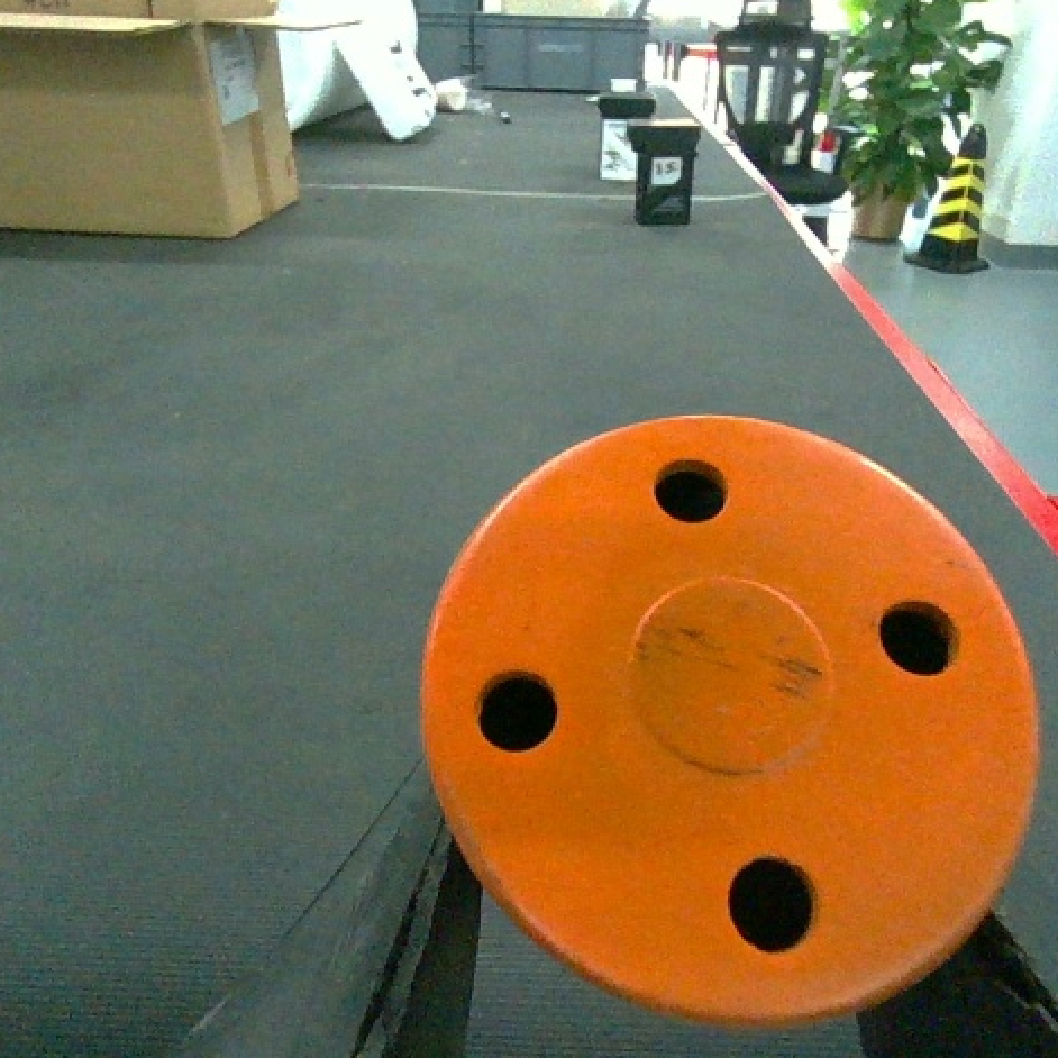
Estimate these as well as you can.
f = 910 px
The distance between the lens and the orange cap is 6.7 centimetres.
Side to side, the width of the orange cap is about 4.6 centimetres.
